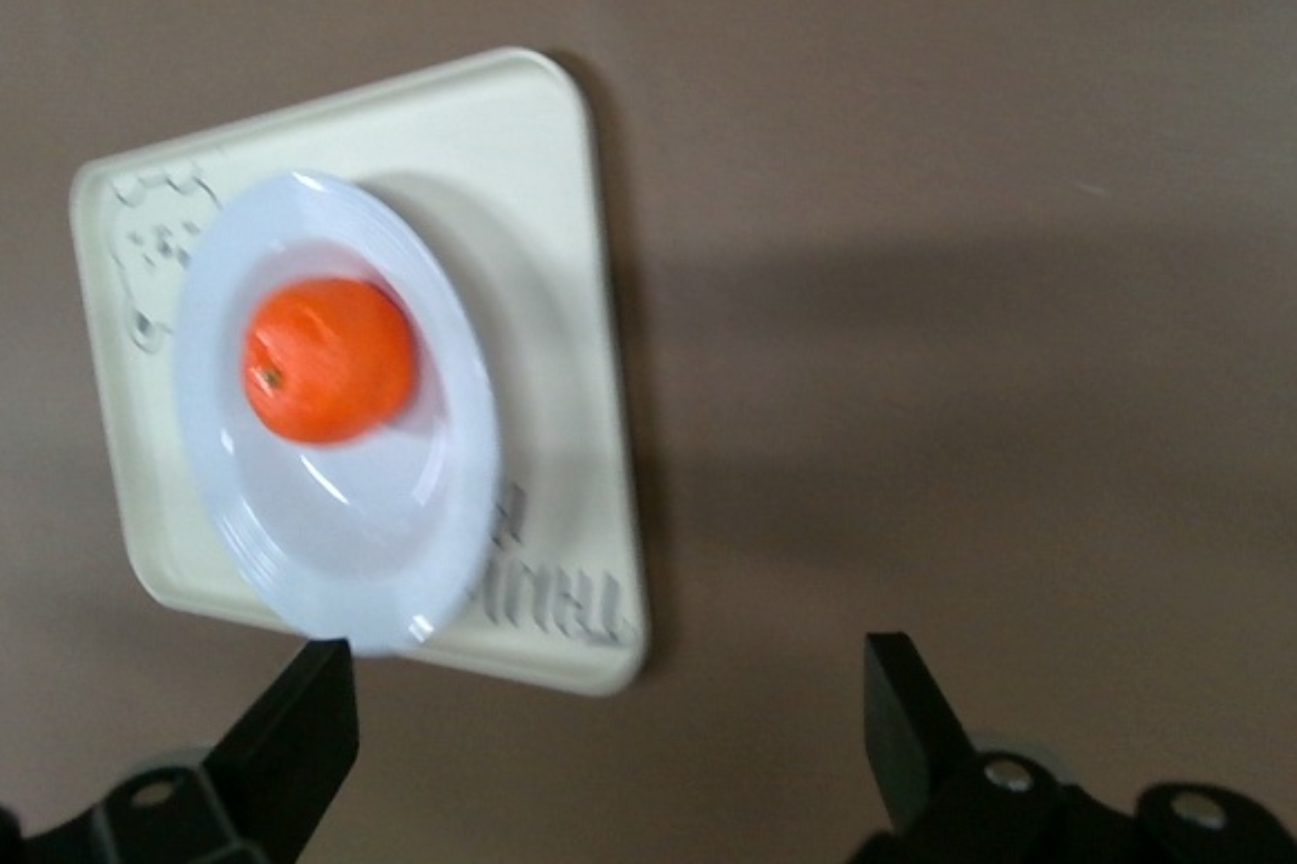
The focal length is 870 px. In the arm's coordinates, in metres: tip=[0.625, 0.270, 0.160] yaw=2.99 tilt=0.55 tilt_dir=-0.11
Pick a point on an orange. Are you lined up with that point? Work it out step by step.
Orange: pixel (329, 349)
Where the gripper would land: (877, 445)
Error right in the picture ≈ -0.217 m
Error up in the picture ≈ 0.025 m
Picture right, in the arm's axes = (cos(yaw), sin(yaw)) = (cos(2.99), sin(2.99)) = (-0.989, 0.151)
Picture up, in the arm's axes = (-sin(yaw), cos(yaw)) = (-0.151, -0.989)
Move = error right · picture right + error up · picture up = -0.217 · (-0.989, 0.151) + 0.025 · (-0.151, -0.989) = (0.211, -0.057) m
New position = tip + move = (0.625, 0.270) + (0.211, -0.057) = (0.836, 0.213) m
Length of the move = √(0.211² + (-0.057)²) = 0.219 m
Lined up (within 0.02 m)? 0.219 ≥ 0.02, so no
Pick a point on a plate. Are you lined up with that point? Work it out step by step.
Plate: pixel (358, 539)
Where the gripper would land: (877, 445)
Error right in the picture ≈ -0.269 m
Error up in the picture ≈ -0.085 m
Picture right, in the arm's axes = (cos(yaw), sin(yaw)) = (cos(2.99), sin(2.99)) = (-0.989, 0.151)
Picture up, in the arm's axes = (-sin(yaw), cos(yaw)) = (-0.151, -0.989)
Move = error right · picture right + error up · picture up = -0.269 · (-0.989, 0.151) + (-0.085) · (-0.151, -0.989) = (0.279, 0.043) m
New position = tip + move = (0.625, 0.270) + (0.279, 0.043) = (0.904, 0.313) m
Length of the move = √(0.279² + 0.043²) = 0.282 m
Lined up (within 0.02 m)? 0.282 ≥ 0.02, so no
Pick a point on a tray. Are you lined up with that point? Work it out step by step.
Tray: pixel (476, 148)
Where the gripper would land: (877, 445)
Error right in the picture ≈ -0.179 m
Error up in the picture ≈ 0.109 m
Picture right, in the arm's axes = (cos(yaw), sin(yaw)) = (cos(2.99), sin(2.99)) = (-0.989, 0.151)
Picture up, in the arm's axes = (-sin(yaw), cos(yaw)) = (-0.151, -0.989)
Move = error right · picture right + error up · picture up = -0.179 · (-0.989, 0.151) + 0.109 · (-0.151, -0.989) = (0.161, -0.135) m
New position = tip + move = (0.625, 0.270) + (0.161, -0.135) = (0.786, 0.135) m
Length of the move = √(0.161² + (-0.135)²) = 0.210 m
Lined up (within 0.02 m)? 0.210 ≥ 0.02, so no
